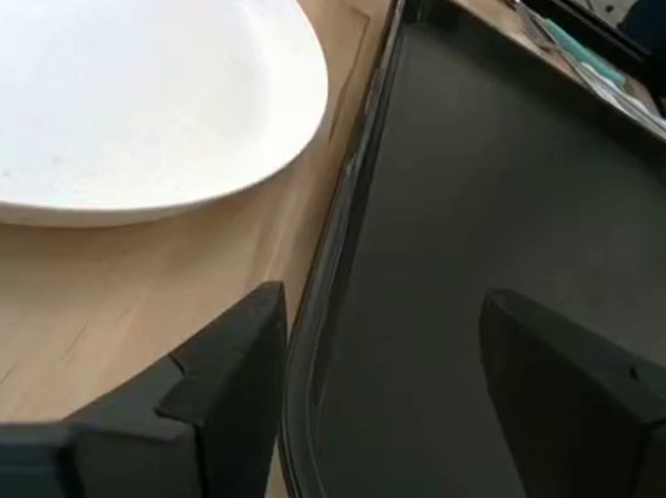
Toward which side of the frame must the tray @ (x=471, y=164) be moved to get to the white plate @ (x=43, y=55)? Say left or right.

Left

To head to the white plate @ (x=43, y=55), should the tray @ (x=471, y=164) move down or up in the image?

Up

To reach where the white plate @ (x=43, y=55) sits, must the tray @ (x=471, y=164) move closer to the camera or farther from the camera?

Closer

